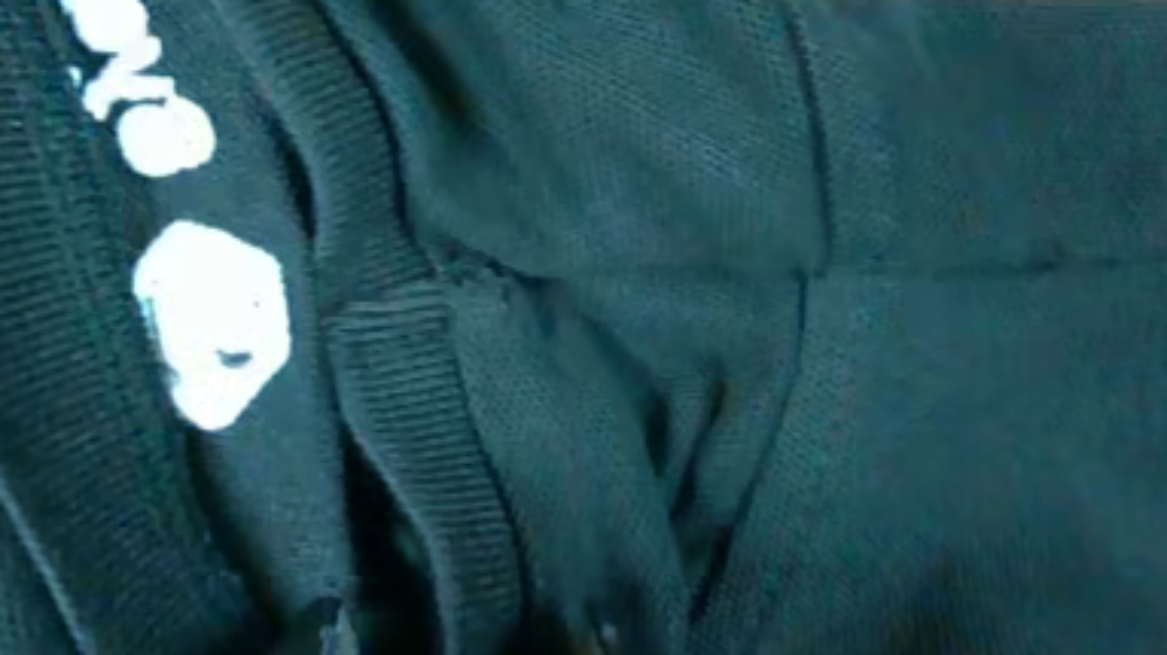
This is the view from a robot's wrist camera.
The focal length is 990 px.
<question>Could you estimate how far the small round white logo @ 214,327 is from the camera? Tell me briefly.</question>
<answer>The distance between the lens and the small round white logo @ 214,327 is 3.8 inches.</answer>
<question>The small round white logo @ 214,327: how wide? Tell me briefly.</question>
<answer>Edge to edge, the small round white logo @ 214,327 spans 0.5 inches.</answer>
